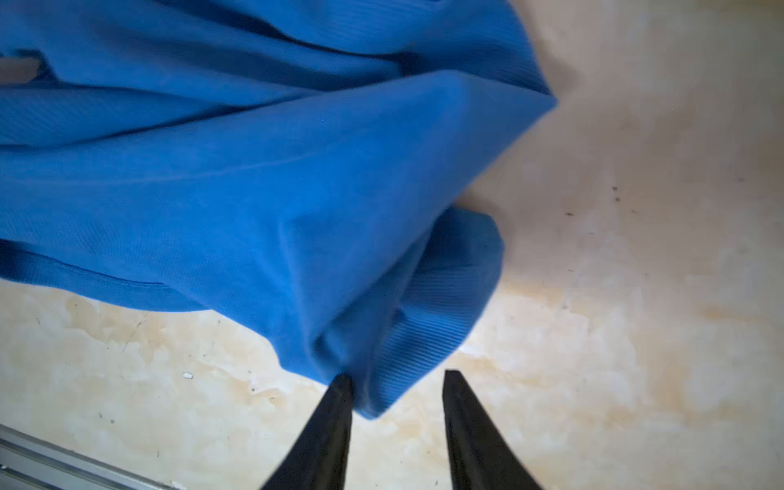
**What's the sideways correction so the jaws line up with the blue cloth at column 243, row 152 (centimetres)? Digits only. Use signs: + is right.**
-5.8

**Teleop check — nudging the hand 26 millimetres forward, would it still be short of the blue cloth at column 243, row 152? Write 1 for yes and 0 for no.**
1

